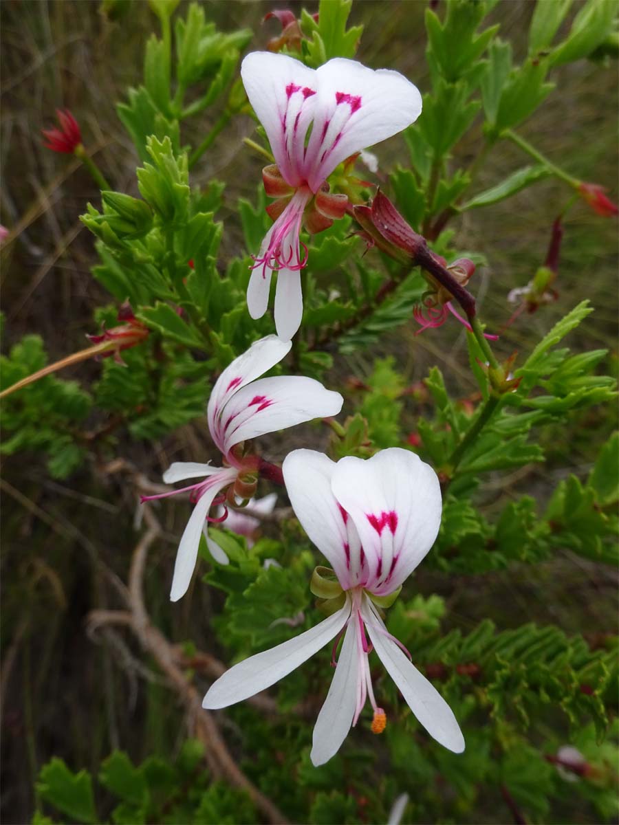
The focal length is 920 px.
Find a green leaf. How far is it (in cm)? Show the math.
Pixel: (507, 186)
Edges: (461, 210), (546, 168)
Span in the image = √((546 − 461)² + (210 − 168)²) = 95 px
Physical span ≈ 1.6 cm
Distance = focal length × physical span ÷ span in the image = 920 × 1.6 ÷ 95 = 15.5 cm
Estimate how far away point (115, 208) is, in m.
0.12
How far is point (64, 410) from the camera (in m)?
0.19
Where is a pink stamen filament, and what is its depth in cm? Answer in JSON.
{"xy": [170, 492], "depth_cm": 13.3}
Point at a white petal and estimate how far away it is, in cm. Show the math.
Pixel: (272, 664)
Edges: (202, 705), (349, 614)
Span in the image = √((349 − 202)² + (705 − 614)²) = 173 px
Physical span ≈ 2.1 cm
Distance = focal length × physical span ÷ span in the image = 920 × 2.1 ÷ 173 = 11.2 cm
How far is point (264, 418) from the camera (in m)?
0.12
